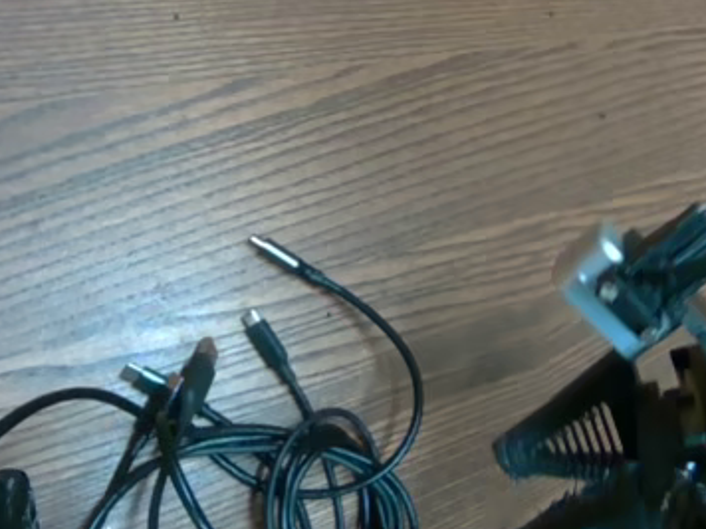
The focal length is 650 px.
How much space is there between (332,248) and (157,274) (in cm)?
9.5

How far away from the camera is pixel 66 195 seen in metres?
0.310

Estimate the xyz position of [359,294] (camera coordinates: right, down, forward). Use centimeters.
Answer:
(0.4, 1.7, 35.7)

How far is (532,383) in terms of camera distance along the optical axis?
0.386m

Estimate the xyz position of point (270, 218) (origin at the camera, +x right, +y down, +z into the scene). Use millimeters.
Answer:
(-44, -24, 349)

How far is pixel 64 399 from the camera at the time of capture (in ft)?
0.933

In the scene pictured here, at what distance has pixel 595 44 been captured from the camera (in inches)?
19.51

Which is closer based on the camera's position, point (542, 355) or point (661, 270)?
point (661, 270)

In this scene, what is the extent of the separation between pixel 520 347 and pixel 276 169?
0.590 ft

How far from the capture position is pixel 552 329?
404 mm

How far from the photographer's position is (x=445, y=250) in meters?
0.388

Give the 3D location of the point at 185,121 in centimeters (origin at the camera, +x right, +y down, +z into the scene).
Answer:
(-8.9, -7.5, 34.5)

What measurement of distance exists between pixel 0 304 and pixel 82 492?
9.0 cm

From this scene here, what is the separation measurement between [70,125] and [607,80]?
0.381 m

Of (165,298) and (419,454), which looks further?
(419,454)

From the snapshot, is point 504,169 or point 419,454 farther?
point 504,169

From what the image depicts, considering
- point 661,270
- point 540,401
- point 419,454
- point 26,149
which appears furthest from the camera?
point 540,401

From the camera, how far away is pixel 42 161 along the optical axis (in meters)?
0.310

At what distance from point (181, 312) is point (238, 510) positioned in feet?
0.323

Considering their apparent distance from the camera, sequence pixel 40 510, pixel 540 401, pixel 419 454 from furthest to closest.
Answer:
pixel 540 401 → pixel 419 454 → pixel 40 510

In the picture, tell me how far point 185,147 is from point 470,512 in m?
0.249

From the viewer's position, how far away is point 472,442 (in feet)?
1.179

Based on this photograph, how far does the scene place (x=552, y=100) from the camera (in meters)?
0.460
